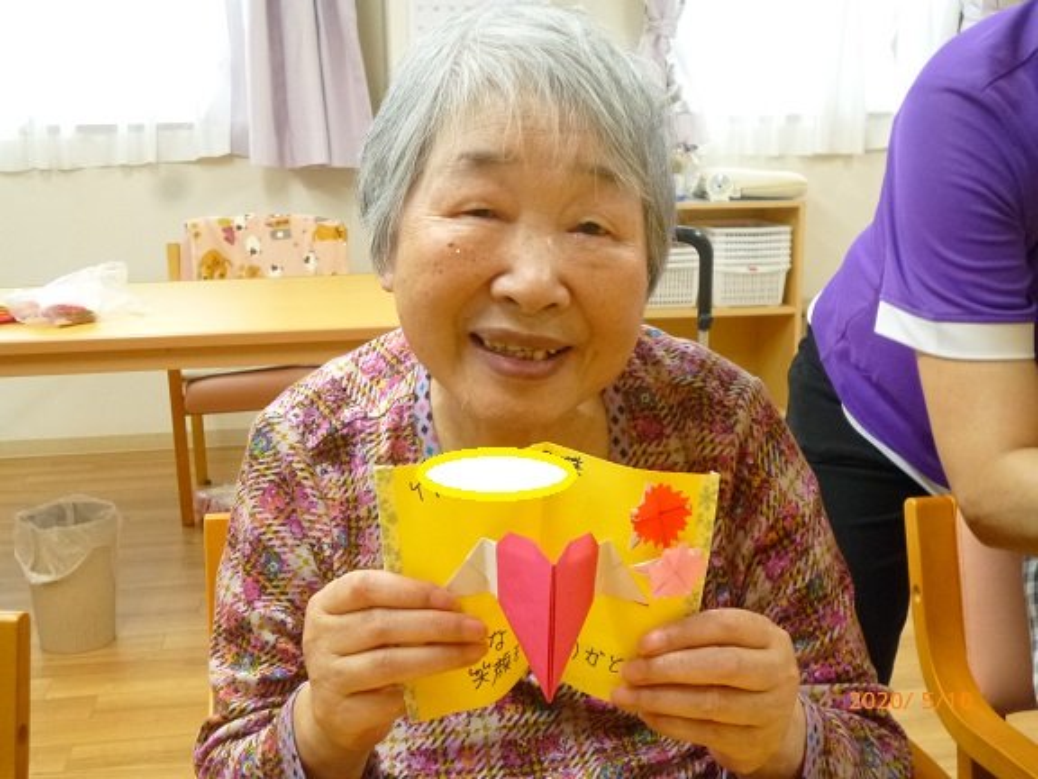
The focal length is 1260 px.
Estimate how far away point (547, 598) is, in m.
0.59
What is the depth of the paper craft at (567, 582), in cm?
62.0
